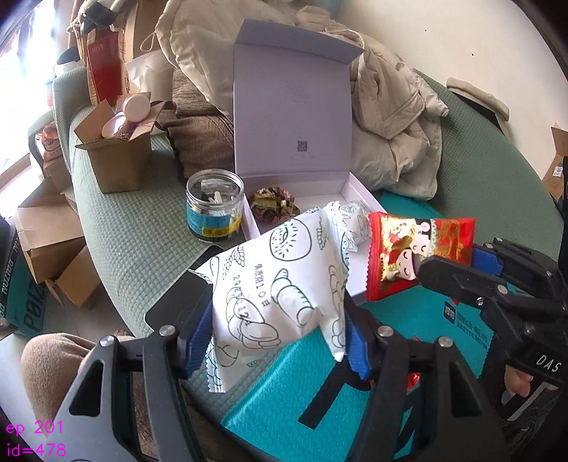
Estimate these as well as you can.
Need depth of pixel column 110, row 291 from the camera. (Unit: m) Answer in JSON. {"estimate_m": 0.238}
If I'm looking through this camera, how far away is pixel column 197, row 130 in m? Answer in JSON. {"estimate_m": 0.358}
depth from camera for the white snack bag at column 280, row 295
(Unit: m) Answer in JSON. {"estimate_m": 0.093}
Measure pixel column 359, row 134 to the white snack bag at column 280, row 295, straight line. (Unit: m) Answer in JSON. {"estimate_m": 0.417}
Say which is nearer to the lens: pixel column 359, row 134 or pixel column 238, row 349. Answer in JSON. {"estimate": "pixel column 238, row 349"}
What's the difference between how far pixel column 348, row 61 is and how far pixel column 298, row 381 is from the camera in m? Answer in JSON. {"estimate_m": 0.106}
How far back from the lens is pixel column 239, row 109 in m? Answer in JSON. {"estimate_m": 0.292}
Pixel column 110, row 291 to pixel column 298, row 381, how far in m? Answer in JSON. {"estimate_m": 0.282}
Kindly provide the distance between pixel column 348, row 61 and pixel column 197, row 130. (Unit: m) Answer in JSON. {"estimate_m": 0.322}
